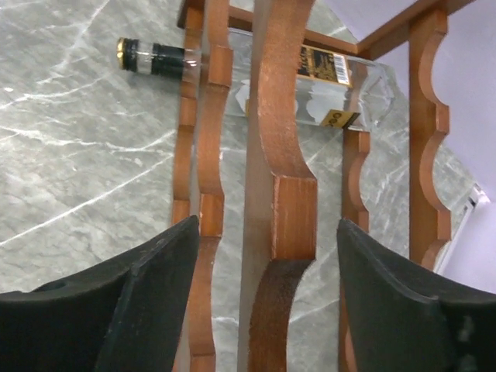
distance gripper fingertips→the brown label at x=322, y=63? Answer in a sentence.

The straight-line distance between the gripper tips and the brown label at x=322, y=63 is 24.0 cm.

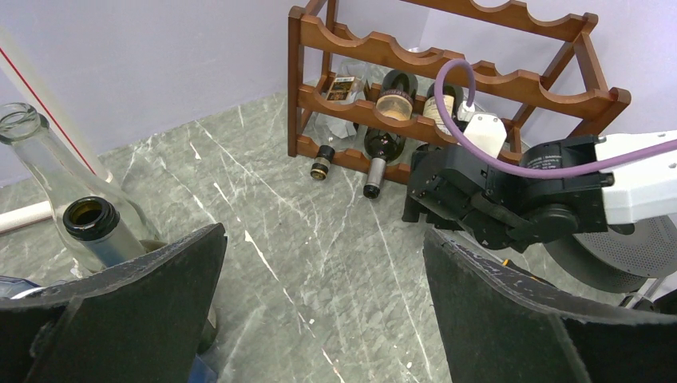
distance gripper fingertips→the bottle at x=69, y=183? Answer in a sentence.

The straight-line distance between the gripper tips and the bottle at x=69, y=183 is 27.1 cm.

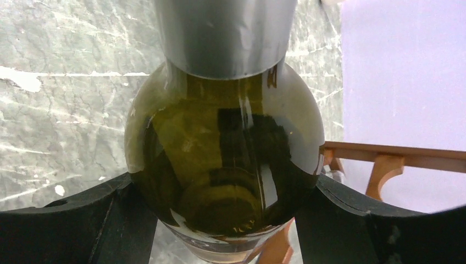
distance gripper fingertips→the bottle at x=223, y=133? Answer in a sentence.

The straight-line distance between the gripper tips and the bottle at x=223, y=133 is 7.8 cm.

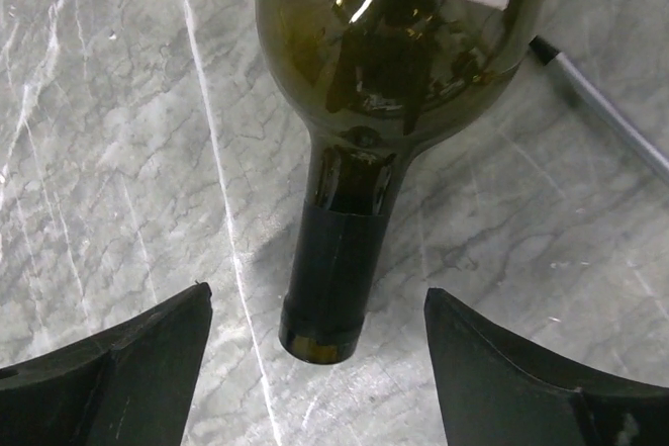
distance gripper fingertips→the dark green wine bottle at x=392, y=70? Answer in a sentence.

The straight-line distance between the gripper tips and the dark green wine bottle at x=392, y=70 is 7.7 cm.

